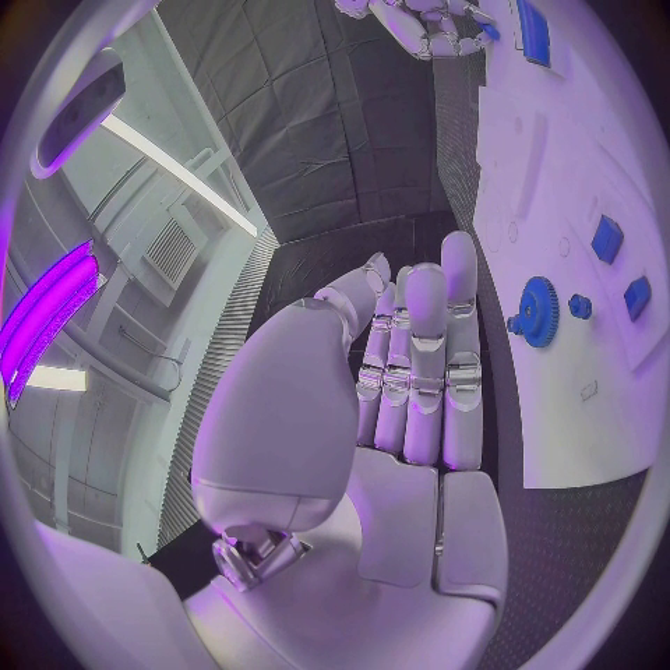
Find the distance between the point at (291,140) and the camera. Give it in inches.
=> 35.8
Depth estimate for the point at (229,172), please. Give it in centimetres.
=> 204.5
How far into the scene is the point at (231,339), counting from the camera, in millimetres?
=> 1145
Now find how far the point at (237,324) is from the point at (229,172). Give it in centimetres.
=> 217.8
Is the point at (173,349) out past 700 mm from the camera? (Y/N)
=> Y
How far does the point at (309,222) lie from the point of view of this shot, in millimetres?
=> 1289
